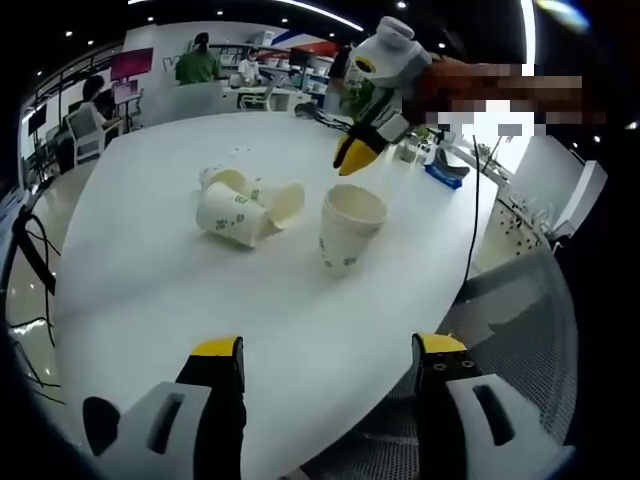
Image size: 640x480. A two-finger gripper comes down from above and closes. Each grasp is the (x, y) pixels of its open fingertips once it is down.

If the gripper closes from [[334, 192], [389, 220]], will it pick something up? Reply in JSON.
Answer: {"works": false, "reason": "slips"}

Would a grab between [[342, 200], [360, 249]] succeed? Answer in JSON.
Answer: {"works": false, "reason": "blocked"}

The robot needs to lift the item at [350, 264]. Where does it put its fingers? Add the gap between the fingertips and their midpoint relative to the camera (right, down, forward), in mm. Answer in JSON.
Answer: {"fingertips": [[314, 208], [385, 235]], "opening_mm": 90, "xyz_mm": [29, -22, 248]}

